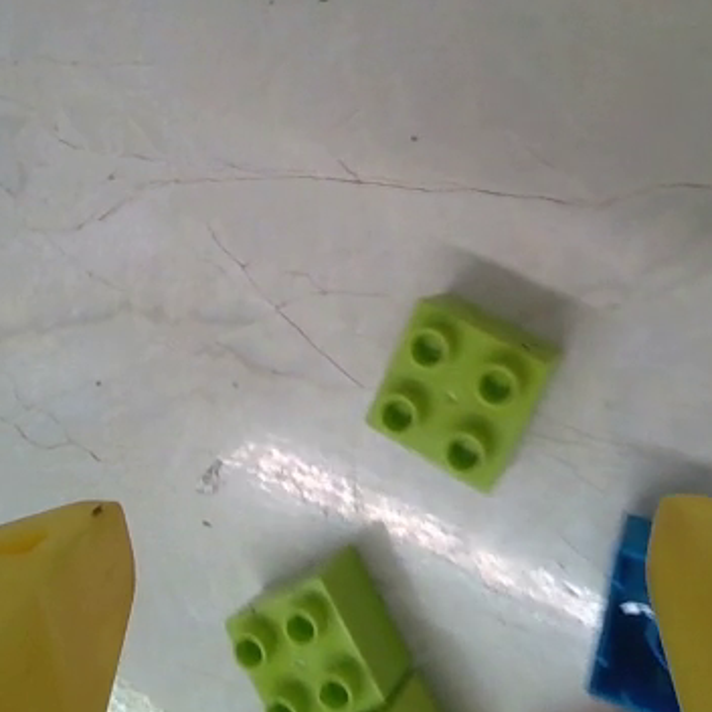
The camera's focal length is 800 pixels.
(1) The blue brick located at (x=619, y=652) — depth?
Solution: 15.7 cm
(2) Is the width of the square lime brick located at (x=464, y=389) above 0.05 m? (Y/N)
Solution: N
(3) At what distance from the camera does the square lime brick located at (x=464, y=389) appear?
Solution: 16.7 cm
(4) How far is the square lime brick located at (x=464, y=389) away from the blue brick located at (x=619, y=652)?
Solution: 6.0 cm
